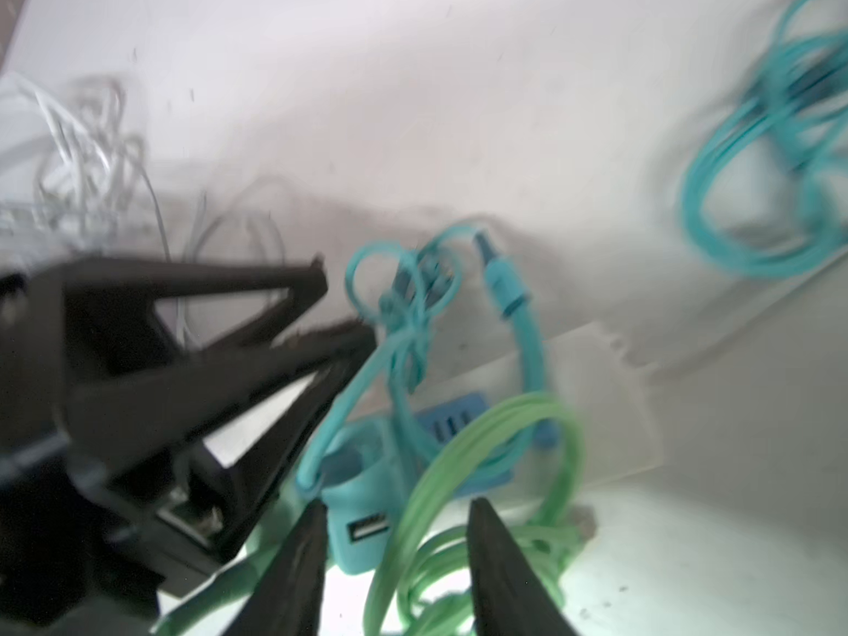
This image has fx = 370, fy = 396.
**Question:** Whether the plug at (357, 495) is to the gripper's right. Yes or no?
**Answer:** No.

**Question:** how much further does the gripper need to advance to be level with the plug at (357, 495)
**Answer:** 1.7 cm from the fingertips.

